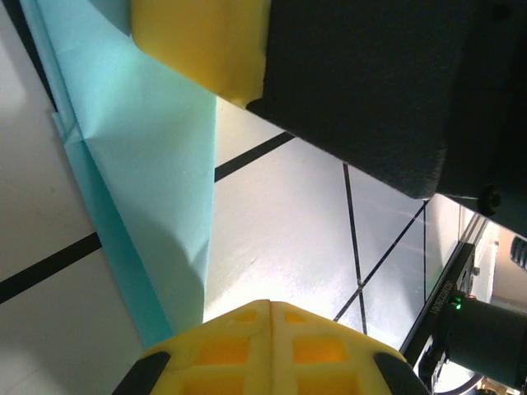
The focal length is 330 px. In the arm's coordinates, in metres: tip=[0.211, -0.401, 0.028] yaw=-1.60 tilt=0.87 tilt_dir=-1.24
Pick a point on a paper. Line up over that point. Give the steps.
Paper: at (141, 164)
Where the gripper would land: (224, 297)
Offset right in the picture ≈ -0.025 m
Offset up in the picture ≈ 0.044 m
Picture right, in the arm's axes = (cos(yaw), sin(yaw)) = (cos(-1.60), sin(-1.60)) = (-0.029, -1.000)
Picture up, in the arm's axes = (-sin(yaw), cos(yaw)) = (1.000, -0.029)
Move = offset right × picture right + offset up × picture up = -0.025 × (-0.029, -1.000) + 0.044 × (1.000, -0.029) = (0.045, 0.024) m
Goal = tip + move = (0.211, -0.401) + (0.045, 0.024) = (0.256, -0.377) m
Length of the move = √(0.045² + 0.024²) = 0.051 m
Lined up to begin with (within 0.02 m)? 0.051 ≥ 0.02, so no
